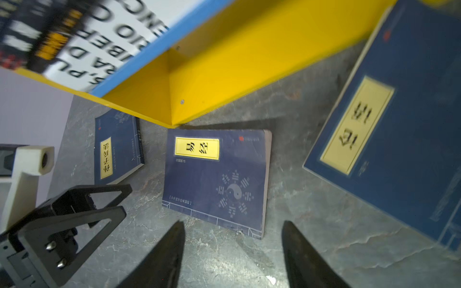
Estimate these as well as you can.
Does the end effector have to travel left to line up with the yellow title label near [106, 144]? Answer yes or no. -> yes
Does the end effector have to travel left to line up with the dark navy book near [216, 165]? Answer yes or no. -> yes
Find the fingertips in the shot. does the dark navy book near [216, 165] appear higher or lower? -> higher
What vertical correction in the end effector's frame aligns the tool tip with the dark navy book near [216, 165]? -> 2.4 in down
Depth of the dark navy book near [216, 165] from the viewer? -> 9.9 in
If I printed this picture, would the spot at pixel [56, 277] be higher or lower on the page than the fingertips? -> lower
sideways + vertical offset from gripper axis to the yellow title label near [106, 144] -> 12.0 in to the left / 4.0 in down
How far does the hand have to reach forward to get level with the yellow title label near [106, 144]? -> 11.3 in
